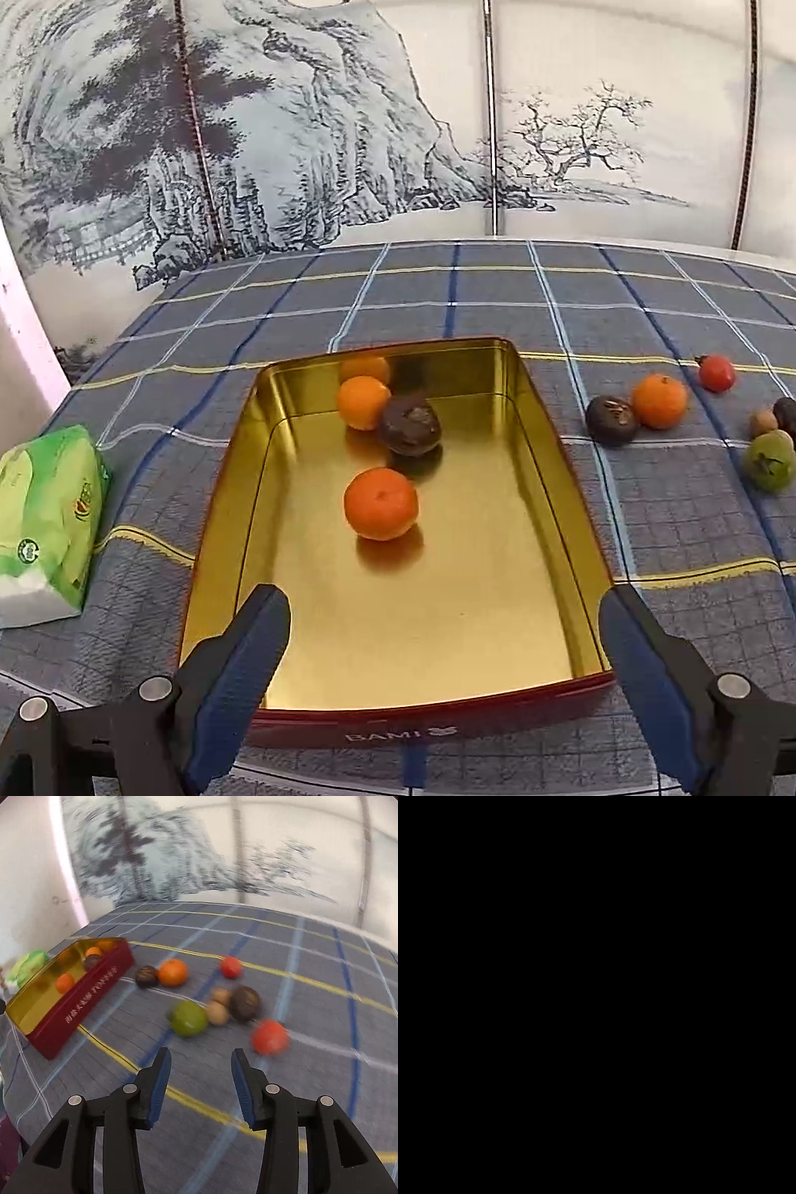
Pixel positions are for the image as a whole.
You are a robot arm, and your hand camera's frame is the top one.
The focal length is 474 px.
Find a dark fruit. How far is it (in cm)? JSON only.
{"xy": [411, 425], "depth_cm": 28.8}
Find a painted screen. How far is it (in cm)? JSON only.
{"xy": [372, 113], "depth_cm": 60.4}
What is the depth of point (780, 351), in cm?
39.5
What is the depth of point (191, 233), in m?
0.687
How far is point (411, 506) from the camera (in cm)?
24.2
